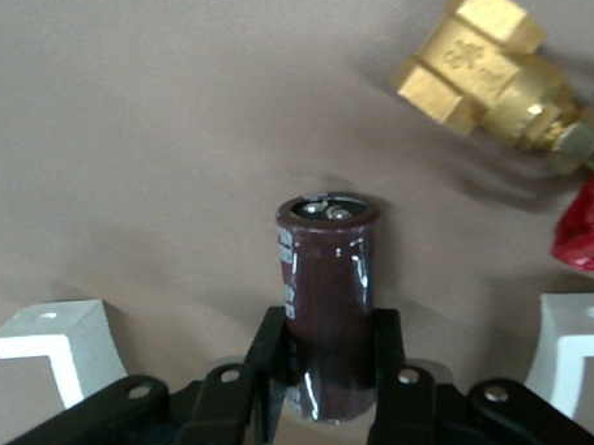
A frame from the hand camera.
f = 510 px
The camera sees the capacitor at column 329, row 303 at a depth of 5 inches.
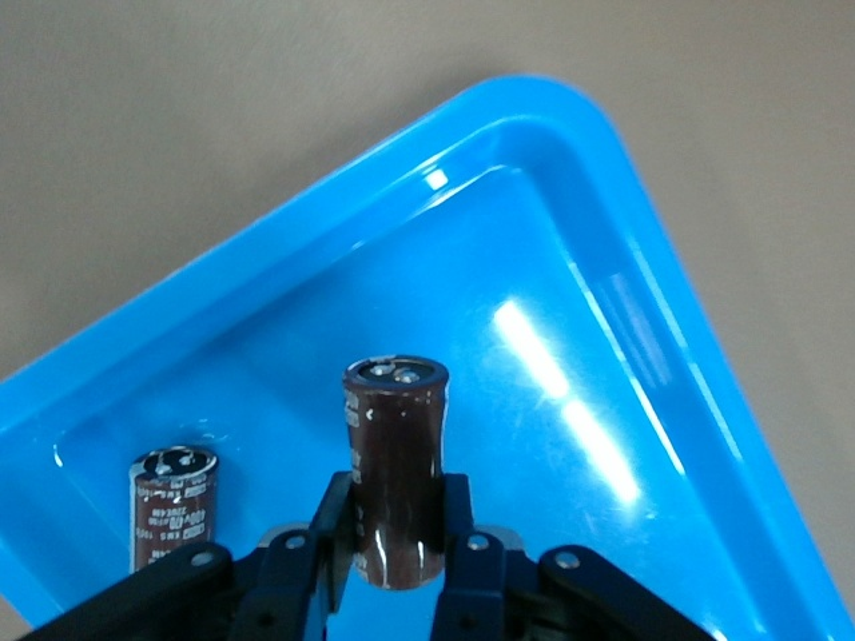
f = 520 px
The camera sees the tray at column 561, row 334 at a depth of 8 inches.
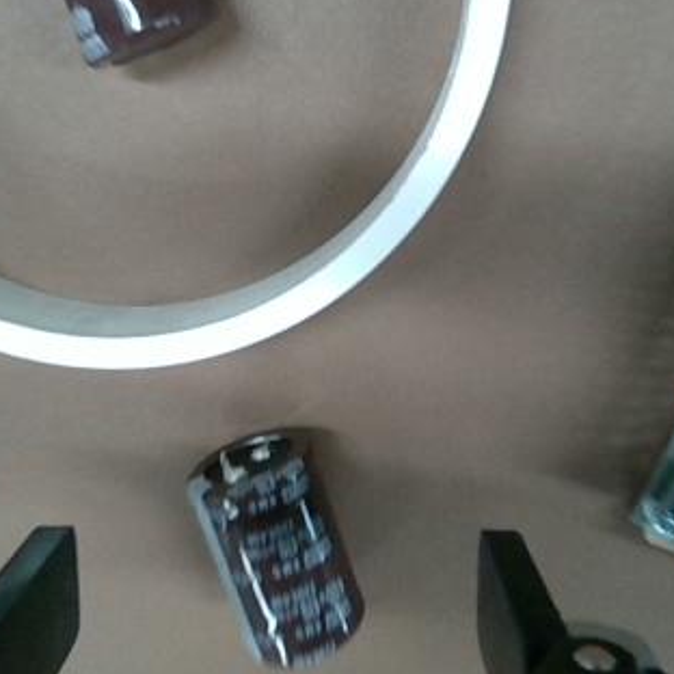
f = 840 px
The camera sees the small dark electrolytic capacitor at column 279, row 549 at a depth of 7 inches.
